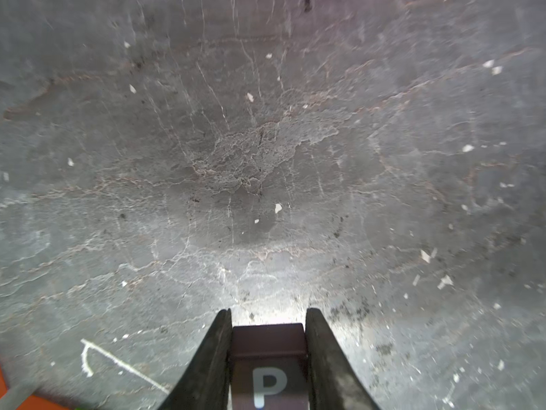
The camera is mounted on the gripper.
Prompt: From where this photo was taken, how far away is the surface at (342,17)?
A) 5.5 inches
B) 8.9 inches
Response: A) 5.5 inches

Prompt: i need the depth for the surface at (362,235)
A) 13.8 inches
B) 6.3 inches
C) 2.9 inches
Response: B) 6.3 inches

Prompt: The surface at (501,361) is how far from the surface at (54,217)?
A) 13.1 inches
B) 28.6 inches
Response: A) 13.1 inches

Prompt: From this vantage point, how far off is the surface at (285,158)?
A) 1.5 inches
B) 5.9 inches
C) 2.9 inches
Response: B) 5.9 inches

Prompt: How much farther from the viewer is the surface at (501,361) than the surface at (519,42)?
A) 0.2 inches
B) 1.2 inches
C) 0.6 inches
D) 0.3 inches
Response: B) 1.2 inches

